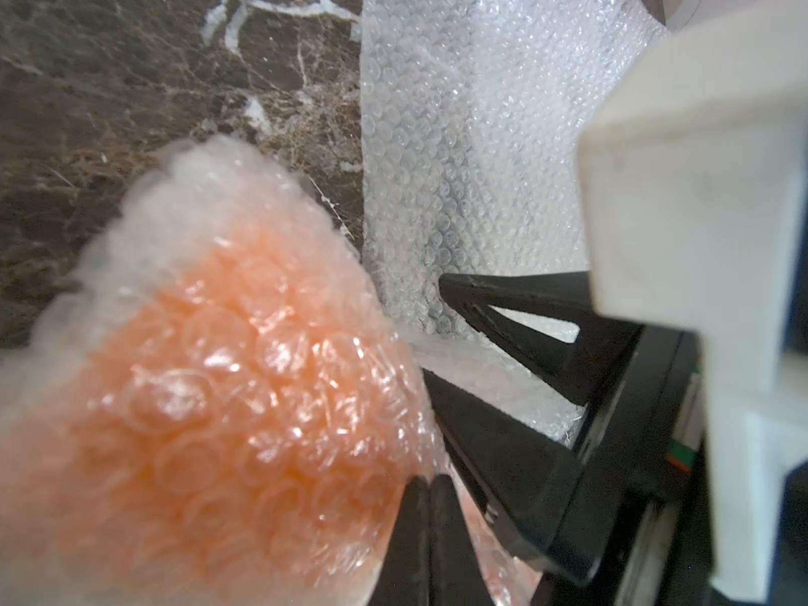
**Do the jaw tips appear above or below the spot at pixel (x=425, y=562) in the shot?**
above

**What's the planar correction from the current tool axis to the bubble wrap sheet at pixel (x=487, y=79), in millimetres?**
right: 40, up: 110

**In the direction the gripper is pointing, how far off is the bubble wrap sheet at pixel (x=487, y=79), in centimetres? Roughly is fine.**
20

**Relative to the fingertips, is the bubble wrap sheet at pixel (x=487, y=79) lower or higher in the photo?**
higher

